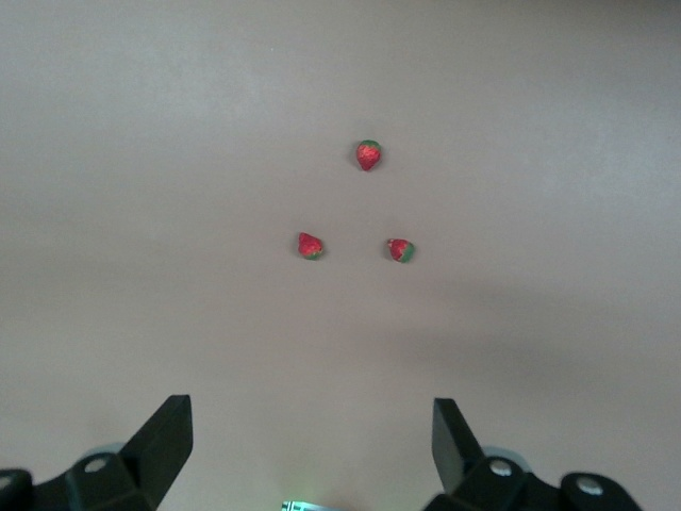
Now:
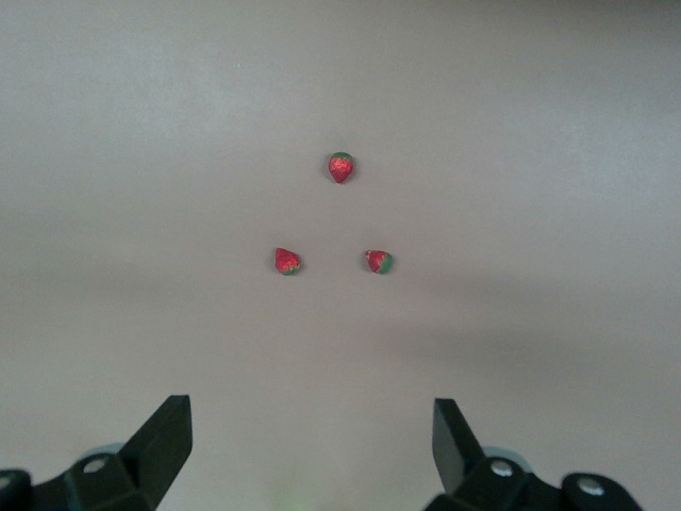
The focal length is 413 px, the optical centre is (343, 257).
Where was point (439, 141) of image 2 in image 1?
[467, 133]
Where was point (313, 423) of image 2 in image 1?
[326, 408]
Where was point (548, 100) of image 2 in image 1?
[577, 97]
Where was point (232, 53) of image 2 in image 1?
[266, 37]
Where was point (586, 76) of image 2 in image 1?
[616, 74]
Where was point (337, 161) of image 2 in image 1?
[365, 148]
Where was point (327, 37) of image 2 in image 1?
[361, 25]
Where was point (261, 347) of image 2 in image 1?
[279, 331]
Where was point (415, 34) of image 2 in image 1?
[448, 26]
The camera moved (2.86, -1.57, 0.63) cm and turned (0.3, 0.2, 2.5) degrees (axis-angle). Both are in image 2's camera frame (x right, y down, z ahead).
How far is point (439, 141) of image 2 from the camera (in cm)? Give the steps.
Same point in image 1: (467, 133)
Lens distortion: small
With the camera's turn undone = (467, 133) rotated by (-0.3, -0.2, -2.5) degrees = (460, 130)
Shift in x = 460 - 439 = 21 px
Pixels from centre = 460 - 343 = 117 px
Depth = (focal length × move right - pixels from centre × move ahead) / shift = (413 × 2.86 - 117 × 0.63) / 21 = (1181.18 - 73.71) / 21 = 1107.47 / 21 = 52.7 cm
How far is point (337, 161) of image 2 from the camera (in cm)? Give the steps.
Same point in image 1: (365, 148)
Lens distortion: small
With the camera's turn undone = (365, 148) rotated by (-0.3, -0.2, -2.5) degrees = (359, 150)
Shift in x = 359 - 337 = 22 px
Pixels from centre = 359 - 343 = 16 px
Depth = (focal length × move right - pixels from centre × move ahead) / shift = (413 × 2.86 - 16 × 0.63) / 22 = (1181.18 - 10.08) / 22 = 1171.1 / 22 = 53.2 cm
